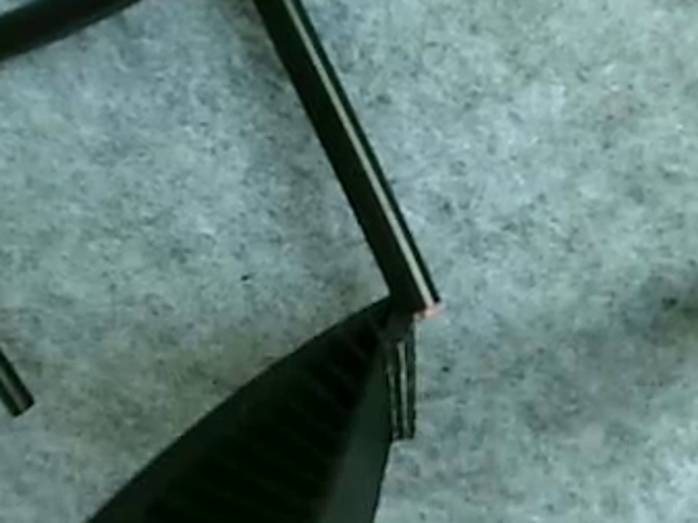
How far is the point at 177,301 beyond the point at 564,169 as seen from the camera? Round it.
2 cm
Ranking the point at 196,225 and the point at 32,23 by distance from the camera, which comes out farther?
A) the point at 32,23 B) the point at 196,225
B
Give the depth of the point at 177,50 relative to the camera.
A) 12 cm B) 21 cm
A
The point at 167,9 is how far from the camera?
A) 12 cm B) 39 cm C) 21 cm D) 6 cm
A
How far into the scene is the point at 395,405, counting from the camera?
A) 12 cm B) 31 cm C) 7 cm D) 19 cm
A
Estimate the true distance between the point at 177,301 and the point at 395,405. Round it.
4 cm
